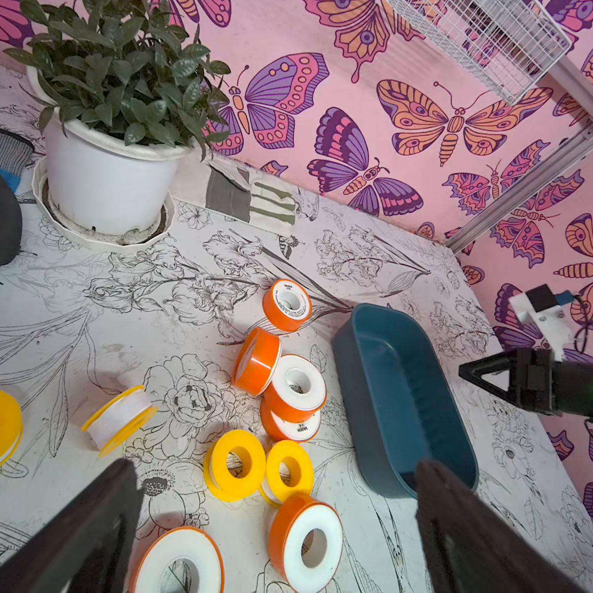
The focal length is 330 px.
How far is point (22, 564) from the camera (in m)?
0.060
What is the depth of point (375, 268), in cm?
67.9
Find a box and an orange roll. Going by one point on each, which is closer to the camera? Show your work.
Box: at (401, 391), depth ≈ 52.0 cm
Orange roll: at (184, 553), depth ≈ 27.2 cm
Depths: 27.2 < 52.0
Answer: orange roll
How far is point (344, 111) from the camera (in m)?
0.624
